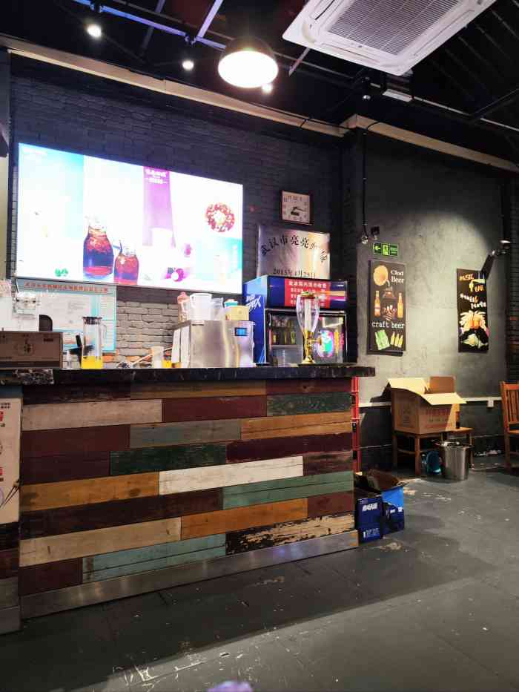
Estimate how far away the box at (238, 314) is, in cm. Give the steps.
Edge pixels: (225, 313), (249, 313)
Physical size: about 22.2 cm
Size in the image = 249 - 225 = 24 px
Focal length: about 480 px
Distance = focal length * physical size / size in the image = 480 * 22.2 / 24 = 444.0 cm
